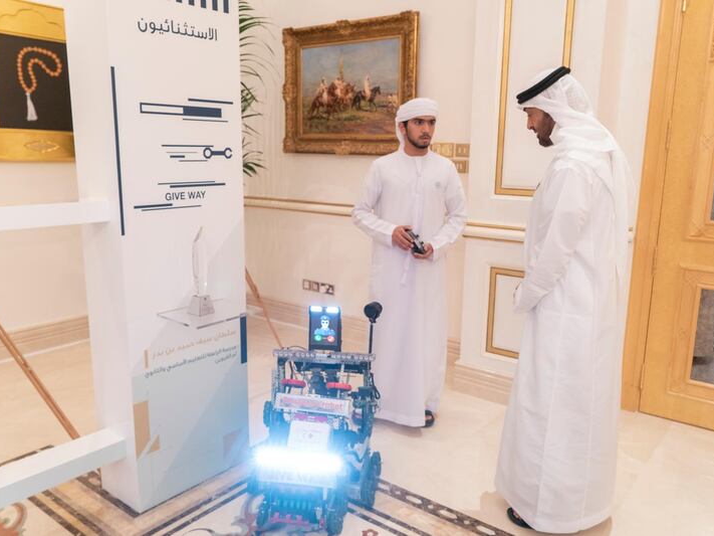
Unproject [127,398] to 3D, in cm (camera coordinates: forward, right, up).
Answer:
(226, -89, -50)

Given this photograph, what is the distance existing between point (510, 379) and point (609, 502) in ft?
3.77

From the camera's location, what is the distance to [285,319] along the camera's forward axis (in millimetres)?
4936

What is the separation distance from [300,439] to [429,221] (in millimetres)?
1360

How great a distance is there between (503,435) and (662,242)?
156cm

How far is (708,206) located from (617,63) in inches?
34.3

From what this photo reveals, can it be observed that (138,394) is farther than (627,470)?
No

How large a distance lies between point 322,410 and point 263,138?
10.2ft

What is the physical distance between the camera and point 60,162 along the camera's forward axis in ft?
13.7

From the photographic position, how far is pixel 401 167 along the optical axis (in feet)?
10.0

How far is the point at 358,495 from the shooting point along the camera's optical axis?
8.09ft

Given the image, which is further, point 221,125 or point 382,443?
point 382,443

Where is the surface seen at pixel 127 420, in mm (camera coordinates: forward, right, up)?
(2277, -894, -594)

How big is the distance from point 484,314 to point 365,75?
1.86m

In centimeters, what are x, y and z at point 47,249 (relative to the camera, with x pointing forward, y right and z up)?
(419, -221, 13)

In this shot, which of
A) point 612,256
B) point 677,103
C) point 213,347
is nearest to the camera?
point 612,256

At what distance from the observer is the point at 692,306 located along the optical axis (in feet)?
10.2

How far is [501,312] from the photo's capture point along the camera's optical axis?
11.2 ft

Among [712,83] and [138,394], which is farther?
[712,83]

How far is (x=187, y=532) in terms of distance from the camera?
2225mm

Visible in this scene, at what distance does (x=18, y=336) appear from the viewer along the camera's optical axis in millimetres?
4049

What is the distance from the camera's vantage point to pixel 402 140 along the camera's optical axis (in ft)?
10.0

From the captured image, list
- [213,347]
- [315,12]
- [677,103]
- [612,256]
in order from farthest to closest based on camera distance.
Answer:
[315,12] > [677,103] > [213,347] > [612,256]
